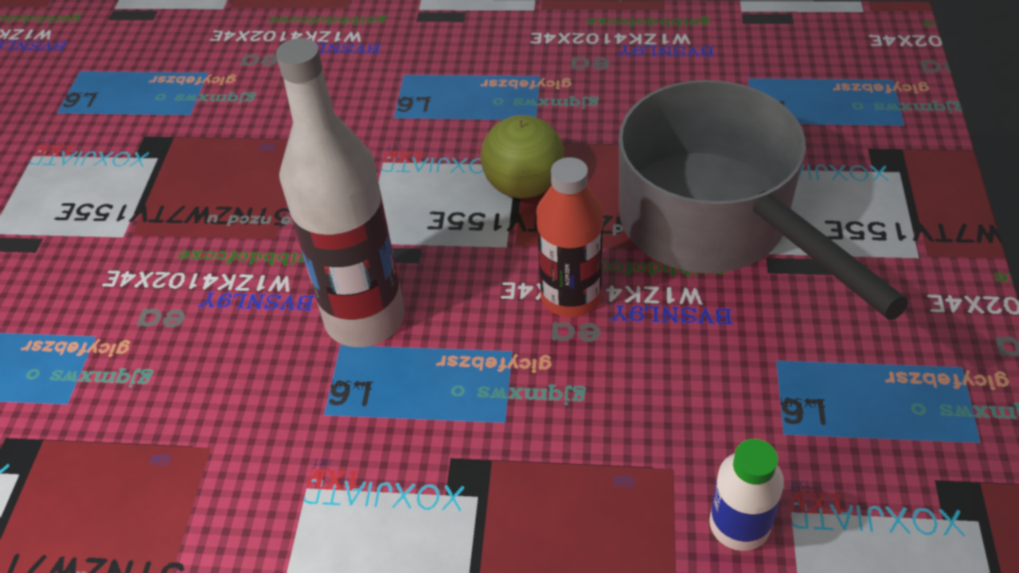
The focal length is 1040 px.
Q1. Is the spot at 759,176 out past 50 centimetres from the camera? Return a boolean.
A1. true

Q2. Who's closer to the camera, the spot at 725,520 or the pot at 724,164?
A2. the spot at 725,520

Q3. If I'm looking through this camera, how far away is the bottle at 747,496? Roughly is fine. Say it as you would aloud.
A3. seventy-five centimetres

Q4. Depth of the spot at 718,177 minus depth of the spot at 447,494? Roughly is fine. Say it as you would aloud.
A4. twenty-one centimetres

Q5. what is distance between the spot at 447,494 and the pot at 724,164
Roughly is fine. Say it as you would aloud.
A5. forty-six centimetres

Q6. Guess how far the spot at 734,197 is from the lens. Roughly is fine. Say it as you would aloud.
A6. one hundred four centimetres

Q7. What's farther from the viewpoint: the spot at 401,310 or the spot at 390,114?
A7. the spot at 390,114

